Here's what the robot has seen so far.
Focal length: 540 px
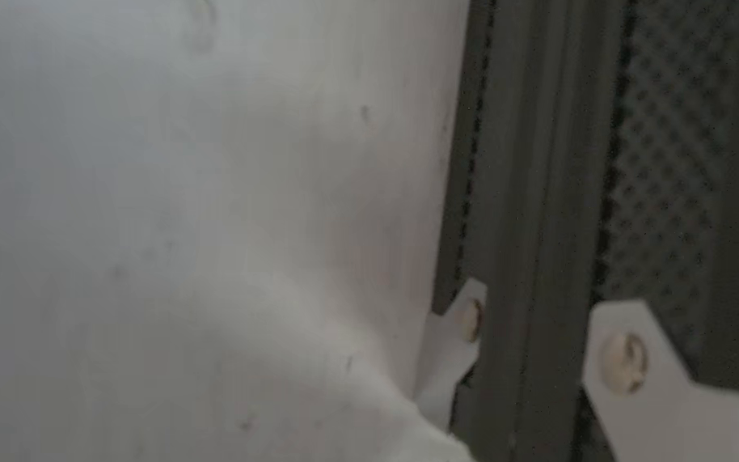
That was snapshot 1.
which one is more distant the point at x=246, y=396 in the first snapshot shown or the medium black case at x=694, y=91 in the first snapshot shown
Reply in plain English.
Measured from the camera, the farther of the point at x=246, y=396 in the first snapshot shown and the medium black case at x=694, y=91 in the first snapshot shown is the point at x=246, y=396 in the first snapshot shown.

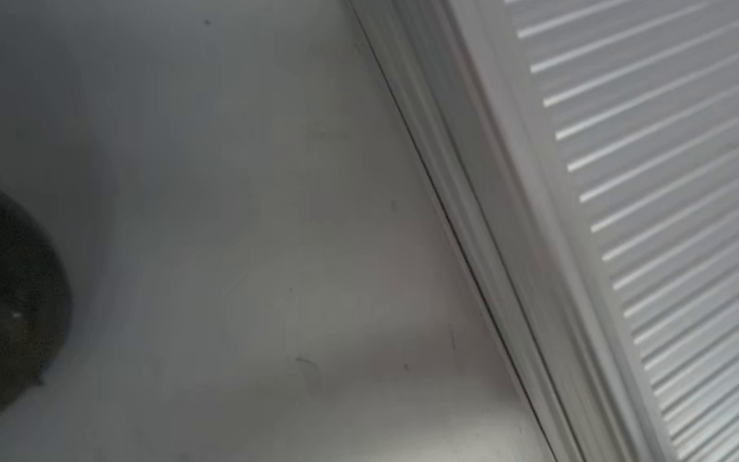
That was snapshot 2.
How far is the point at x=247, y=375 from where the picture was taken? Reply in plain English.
From the lens, the point at x=247, y=375 is about 5.2 in away.

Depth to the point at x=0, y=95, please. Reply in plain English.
The distance from the camera to the point at x=0, y=95 comes out to 4.9 in.

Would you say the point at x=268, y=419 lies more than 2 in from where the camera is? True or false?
true

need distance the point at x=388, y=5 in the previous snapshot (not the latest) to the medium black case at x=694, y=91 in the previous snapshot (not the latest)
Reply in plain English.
The estimated distance from the medium black case at x=694, y=91 in the previous snapshot (not the latest) to the point at x=388, y=5 in the previous snapshot (not the latest) is 1.9 in.

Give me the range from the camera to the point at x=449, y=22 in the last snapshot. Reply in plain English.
From where the picture was taken, the point at x=449, y=22 in the last snapshot is about 3.1 in away.

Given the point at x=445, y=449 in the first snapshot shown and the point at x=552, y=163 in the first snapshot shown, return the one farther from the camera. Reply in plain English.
Of the point at x=445, y=449 in the first snapshot shown and the point at x=552, y=163 in the first snapshot shown, the more remote from the camera is the point at x=445, y=449 in the first snapshot shown.

